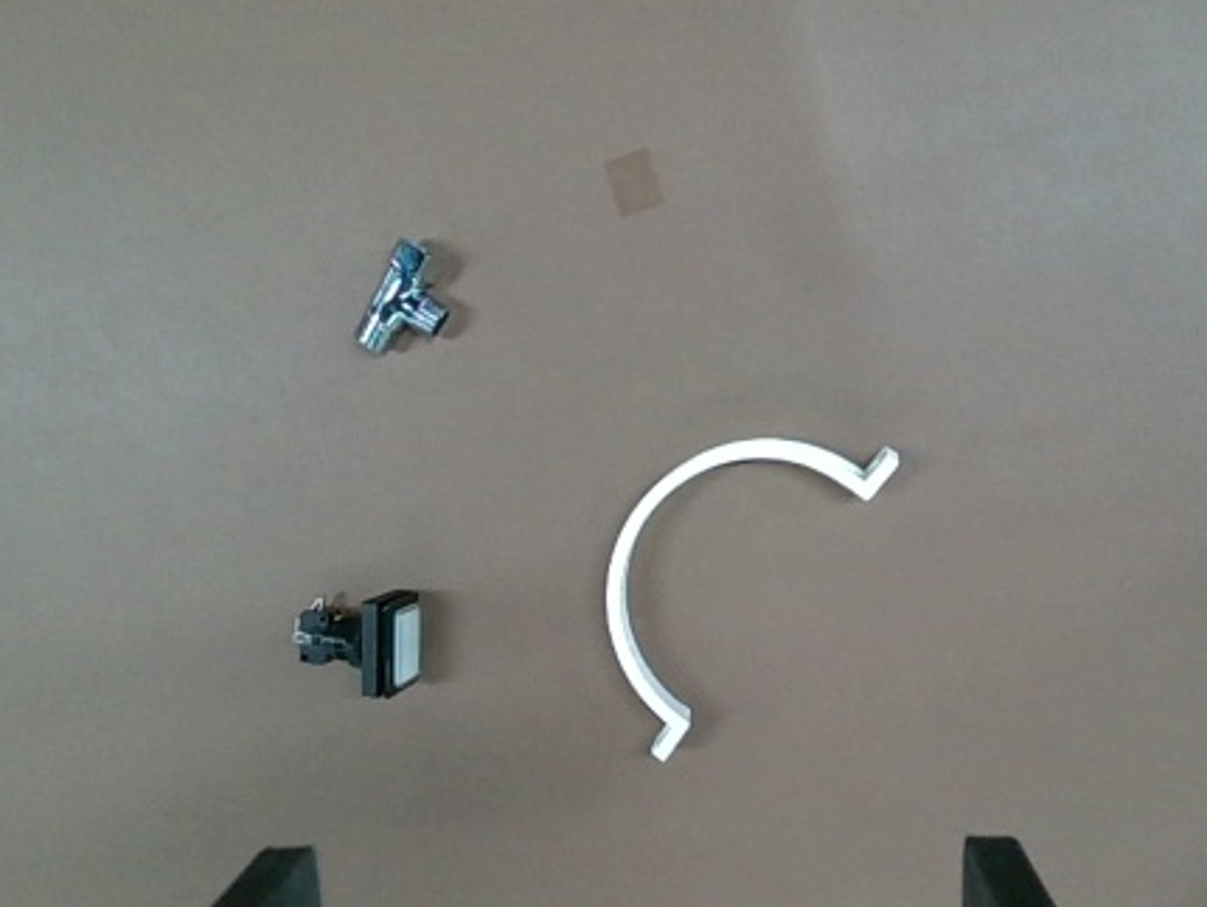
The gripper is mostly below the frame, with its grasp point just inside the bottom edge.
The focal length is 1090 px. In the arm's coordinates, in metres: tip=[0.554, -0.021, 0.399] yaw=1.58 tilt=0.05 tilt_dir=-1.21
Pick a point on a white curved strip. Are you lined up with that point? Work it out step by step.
White curved strip: at (865, 481)
Where the gripper would land: (730, 492)
Offset right in the image ≈ 0.069 m
Offset up in the image ≈ 0.007 m
Image right, in the arm's axes = (cos(yaw), sin(yaw)) = (cos(1.58), sin(1.58)) = (-0.009, 1.000)
Image up, in the arm's axes = (-sin(yaw), cos(yaw)) = (-1.000, -0.009)
Move = offset right * image right + offset up * image up = 0.069 * (-0.009, 1.000) + 0.007 * (-1.000, -0.009) = (-0.008, 0.069) m
New position = tip + move = (0.554, -0.021) + (-0.008, 0.069) = (0.546, 0.048) m
Distance to move = sqrt((-0.008)^2 + 0.069^2) = 0.069 m
Lined up (within 0.02 m)? 0.069 >= 0.02, so no
